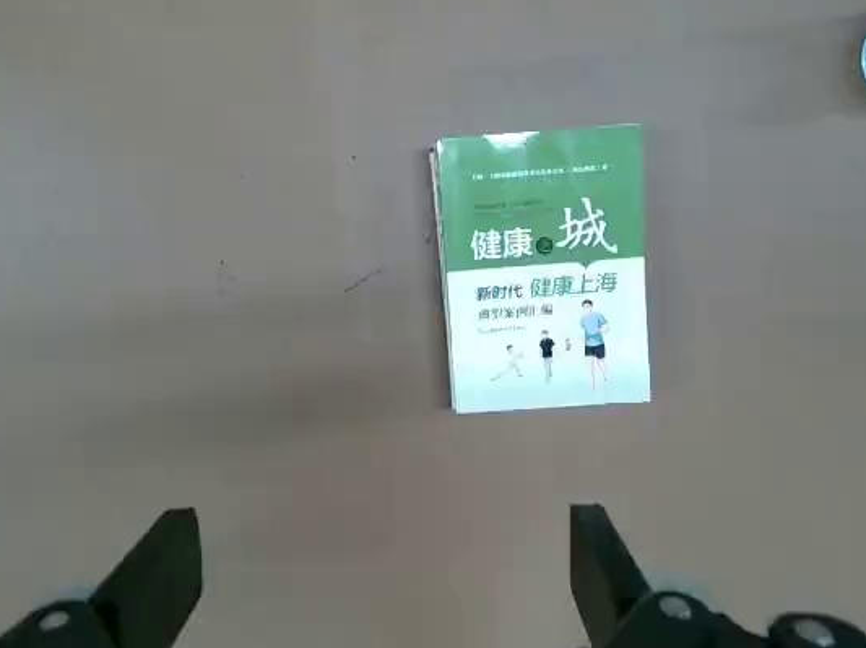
How far from the camera would you say the book seen at (x=540, y=208) is? -> Around 536 mm
What vertical jog, in the gripper's own frame, puts the fingertips in line with the book seen at (x=540, y=208)? -> 78 mm up
side-to-side offset of the book seen at (x=540, y=208) from fingertips -> 105 mm right
